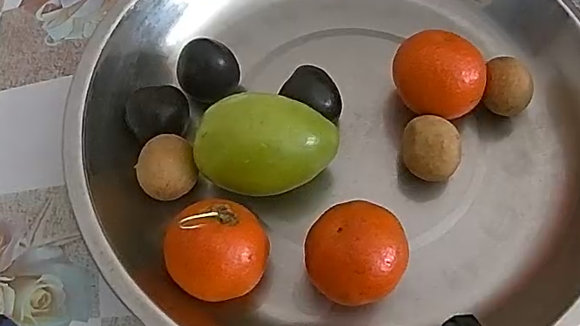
To pick up the green mango at [259, 141], how wide is it across? No need to be exact.
0.05 m
How far from the camera would you say the green mango at [259, 141] is? No need to be exact.
0.19 m
